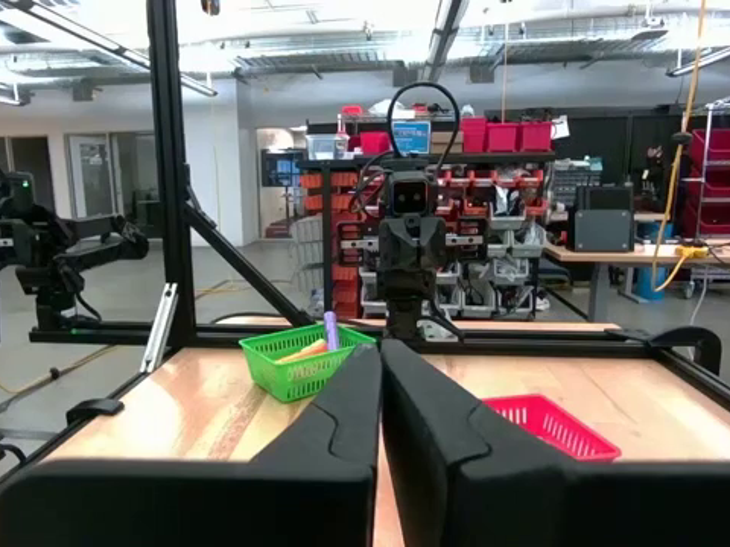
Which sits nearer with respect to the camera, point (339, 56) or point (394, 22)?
point (394, 22)

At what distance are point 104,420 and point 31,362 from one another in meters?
2.687

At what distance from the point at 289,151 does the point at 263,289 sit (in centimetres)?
413.1

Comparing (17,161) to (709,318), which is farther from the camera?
(17,161)

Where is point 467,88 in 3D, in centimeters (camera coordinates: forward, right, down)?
(454.1, 91.7, -167.0)

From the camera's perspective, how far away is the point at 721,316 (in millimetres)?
3676

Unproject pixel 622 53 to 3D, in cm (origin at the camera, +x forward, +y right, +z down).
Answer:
(434.0, 217.0, -186.2)

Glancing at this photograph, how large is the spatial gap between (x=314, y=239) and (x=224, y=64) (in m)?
2.548

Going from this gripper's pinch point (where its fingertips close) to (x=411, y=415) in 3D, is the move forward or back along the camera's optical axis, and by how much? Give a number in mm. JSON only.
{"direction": "back", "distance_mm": 33}

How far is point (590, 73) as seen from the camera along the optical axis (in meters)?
4.454

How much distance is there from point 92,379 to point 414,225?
2.519 meters

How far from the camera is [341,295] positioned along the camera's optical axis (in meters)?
2.605

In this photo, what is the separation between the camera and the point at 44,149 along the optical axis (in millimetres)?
4392

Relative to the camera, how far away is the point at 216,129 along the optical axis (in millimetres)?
4536

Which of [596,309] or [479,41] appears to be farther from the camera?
[479,41]

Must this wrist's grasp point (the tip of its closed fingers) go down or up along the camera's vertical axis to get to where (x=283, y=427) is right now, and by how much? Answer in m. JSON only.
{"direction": "down", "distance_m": 0.149}

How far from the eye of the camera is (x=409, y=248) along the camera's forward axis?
0.558m

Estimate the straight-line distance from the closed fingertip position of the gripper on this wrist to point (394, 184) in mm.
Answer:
516

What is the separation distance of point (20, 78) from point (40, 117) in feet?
1.193

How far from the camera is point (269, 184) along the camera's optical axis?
184.97 inches

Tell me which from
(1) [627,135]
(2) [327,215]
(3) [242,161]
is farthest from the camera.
(3) [242,161]

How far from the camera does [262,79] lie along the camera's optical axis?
4.605m

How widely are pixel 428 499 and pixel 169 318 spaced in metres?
0.736

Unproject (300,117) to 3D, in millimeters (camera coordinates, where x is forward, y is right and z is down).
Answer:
(4628, -618, -1472)

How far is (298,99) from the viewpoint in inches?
181.85

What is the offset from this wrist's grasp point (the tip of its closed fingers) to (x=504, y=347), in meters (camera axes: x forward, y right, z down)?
(0.655, 0.207, 0.093)

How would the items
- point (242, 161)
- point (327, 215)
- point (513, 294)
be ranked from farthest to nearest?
point (242, 161), point (327, 215), point (513, 294)
